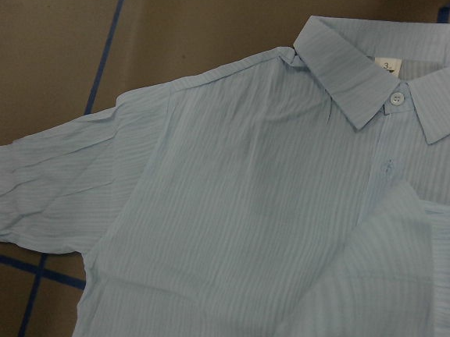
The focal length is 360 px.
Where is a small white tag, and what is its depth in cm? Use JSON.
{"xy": [391, 65], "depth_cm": 35.3}
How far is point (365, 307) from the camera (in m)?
0.236
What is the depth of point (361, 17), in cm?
37.5
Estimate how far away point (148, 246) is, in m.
0.387
